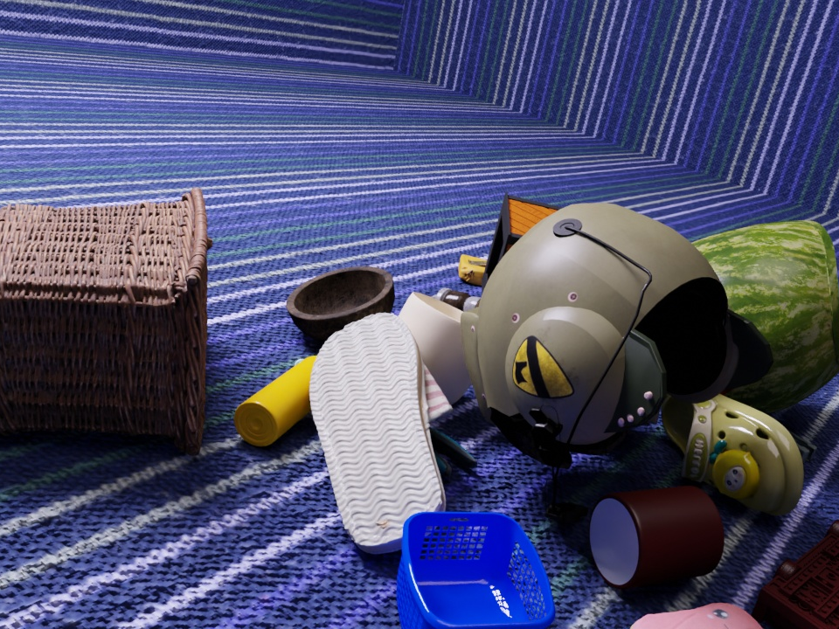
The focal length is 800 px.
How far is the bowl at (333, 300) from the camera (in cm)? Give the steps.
Edge pixels: (293, 321), (392, 276)
Actual size ≈ 12.4 cm
Size in the image = √((392 - 293)² + (321 - 276)²) = 109 px
Distance from the camera = focal length × actual size / size in the image = 800 × 12.4 / 109 = 91.0 cm
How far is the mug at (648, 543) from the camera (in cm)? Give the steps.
Edge pixels: (589, 537), (724, 537)
Actual size ≈ 11.1 cm
Size in the image = 724 - 589 = 135 px
Distance from the camera = focal length × actual size / size in the image = 800 × 11.1 / 135 = 65.8 cm
